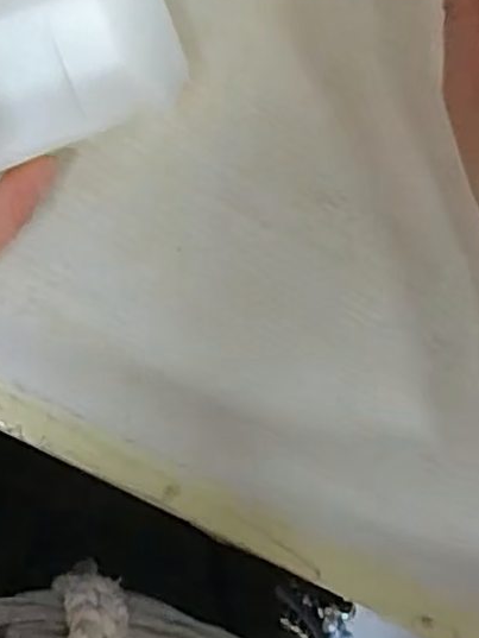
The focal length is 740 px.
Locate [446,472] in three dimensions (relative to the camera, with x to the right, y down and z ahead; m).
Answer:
(0.098, 0.072, 0.367)

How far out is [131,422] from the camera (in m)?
0.339

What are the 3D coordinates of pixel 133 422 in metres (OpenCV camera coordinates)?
(-0.048, 0.046, 0.339)

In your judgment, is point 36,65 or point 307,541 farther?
point 307,541

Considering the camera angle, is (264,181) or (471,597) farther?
(471,597)

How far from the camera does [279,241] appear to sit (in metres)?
0.346

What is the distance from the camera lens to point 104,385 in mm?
335

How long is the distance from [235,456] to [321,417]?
0.045 metres

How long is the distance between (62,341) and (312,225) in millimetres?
127

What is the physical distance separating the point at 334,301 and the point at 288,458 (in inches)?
3.04

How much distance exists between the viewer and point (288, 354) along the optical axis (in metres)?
0.353

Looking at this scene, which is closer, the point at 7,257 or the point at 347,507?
the point at 7,257

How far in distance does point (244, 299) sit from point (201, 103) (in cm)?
9.2

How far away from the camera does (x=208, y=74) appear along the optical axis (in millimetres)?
325

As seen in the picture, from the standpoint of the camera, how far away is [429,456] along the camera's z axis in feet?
1.200

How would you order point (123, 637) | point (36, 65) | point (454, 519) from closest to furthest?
point (36, 65), point (123, 637), point (454, 519)

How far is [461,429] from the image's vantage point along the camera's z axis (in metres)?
0.365

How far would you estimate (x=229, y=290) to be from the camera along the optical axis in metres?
0.344

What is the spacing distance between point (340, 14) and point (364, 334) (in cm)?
15.0

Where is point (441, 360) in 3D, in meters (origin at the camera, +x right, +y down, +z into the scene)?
(0.096, 0.019, 0.360)

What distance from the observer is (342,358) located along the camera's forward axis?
0.358 metres

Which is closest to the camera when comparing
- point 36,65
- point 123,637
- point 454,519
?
point 36,65

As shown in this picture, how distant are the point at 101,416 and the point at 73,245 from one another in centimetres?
7.8
